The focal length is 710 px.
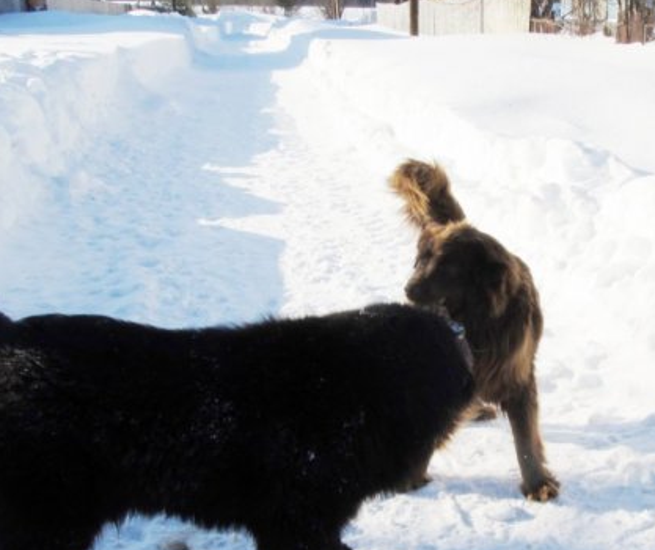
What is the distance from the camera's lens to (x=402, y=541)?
290 centimetres

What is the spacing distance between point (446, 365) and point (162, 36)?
78.7 feet

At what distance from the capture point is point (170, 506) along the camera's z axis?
2.30 metres

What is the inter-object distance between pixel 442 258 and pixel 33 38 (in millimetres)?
20819

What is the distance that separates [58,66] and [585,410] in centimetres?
1124

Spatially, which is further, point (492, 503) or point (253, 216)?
point (253, 216)

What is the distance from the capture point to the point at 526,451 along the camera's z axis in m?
3.23

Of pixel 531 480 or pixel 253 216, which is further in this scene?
pixel 253 216

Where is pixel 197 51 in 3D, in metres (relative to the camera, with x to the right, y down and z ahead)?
(-5.43, -9.29, 29.87)

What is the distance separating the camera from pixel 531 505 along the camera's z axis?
123 inches

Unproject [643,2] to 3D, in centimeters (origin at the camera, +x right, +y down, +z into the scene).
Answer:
(806, -694, 1851)

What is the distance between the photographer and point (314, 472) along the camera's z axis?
2.27 meters

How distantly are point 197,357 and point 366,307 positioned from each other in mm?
722

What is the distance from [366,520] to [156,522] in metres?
0.91

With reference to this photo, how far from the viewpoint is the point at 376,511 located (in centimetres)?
311

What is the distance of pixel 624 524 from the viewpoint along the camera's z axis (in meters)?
2.94

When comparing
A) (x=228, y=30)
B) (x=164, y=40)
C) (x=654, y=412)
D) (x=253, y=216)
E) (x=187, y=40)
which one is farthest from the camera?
(x=228, y=30)

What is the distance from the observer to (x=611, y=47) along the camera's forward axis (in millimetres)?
16088

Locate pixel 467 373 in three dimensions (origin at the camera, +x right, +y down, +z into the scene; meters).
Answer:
(0.52, 0.36, 2.59)

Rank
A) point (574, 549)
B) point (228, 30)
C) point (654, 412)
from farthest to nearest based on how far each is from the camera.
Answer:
point (228, 30), point (654, 412), point (574, 549)

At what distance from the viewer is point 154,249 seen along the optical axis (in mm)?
6400

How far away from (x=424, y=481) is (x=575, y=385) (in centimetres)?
139

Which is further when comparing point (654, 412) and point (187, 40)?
point (187, 40)
